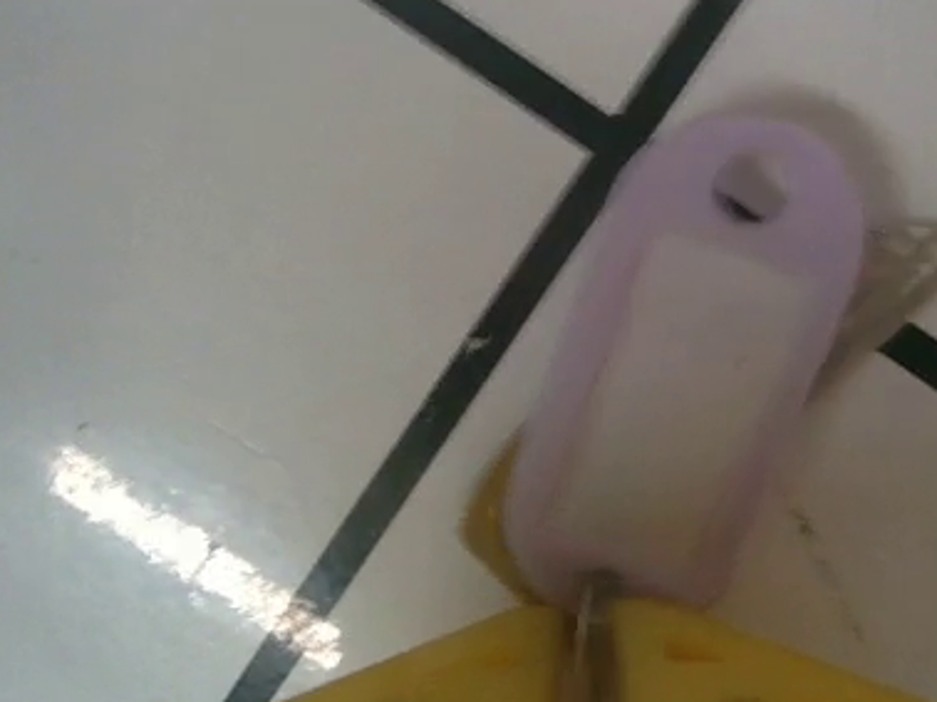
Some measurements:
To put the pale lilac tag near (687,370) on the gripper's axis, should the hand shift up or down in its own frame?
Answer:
It's up.
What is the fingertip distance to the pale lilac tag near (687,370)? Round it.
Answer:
Distance is 1 in.
